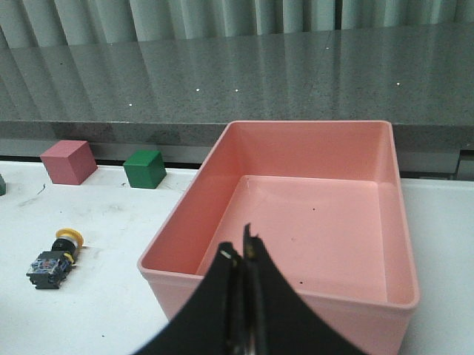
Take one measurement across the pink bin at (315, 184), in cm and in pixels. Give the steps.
Actual size: about 24.2 cm
Edges: (155, 237), (409, 237)
Apparent size = 409 - 155 = 254 px
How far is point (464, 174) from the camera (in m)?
0.55
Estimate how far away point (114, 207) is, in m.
0.60
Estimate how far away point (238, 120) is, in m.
0.60
